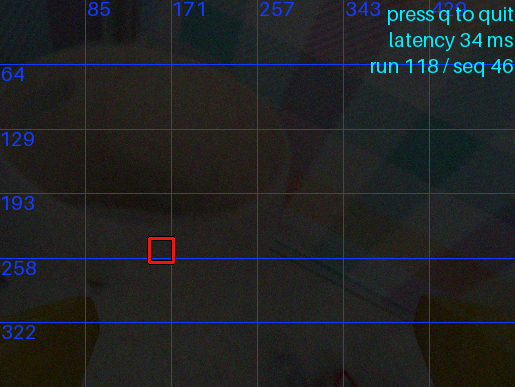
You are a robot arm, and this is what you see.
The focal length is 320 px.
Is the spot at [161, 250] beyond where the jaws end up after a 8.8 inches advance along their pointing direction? Nope
